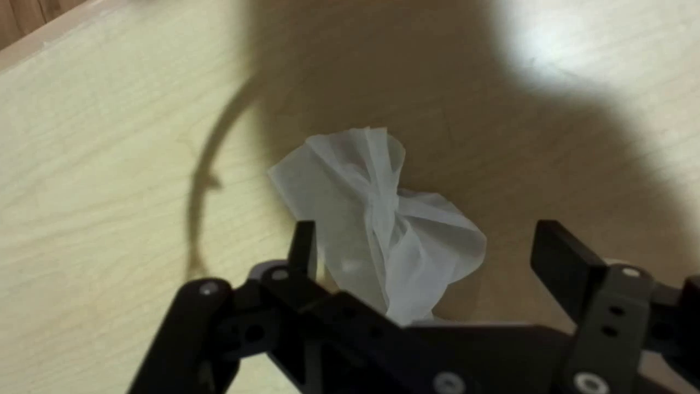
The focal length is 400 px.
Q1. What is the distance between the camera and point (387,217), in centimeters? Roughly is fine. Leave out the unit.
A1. 22

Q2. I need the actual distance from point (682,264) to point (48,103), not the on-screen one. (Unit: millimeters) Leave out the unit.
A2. 385

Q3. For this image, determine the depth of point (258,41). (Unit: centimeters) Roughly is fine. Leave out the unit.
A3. 24

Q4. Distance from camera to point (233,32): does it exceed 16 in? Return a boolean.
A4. false

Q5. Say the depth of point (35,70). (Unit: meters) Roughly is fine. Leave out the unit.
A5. 0.28

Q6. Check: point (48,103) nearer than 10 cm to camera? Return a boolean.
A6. false

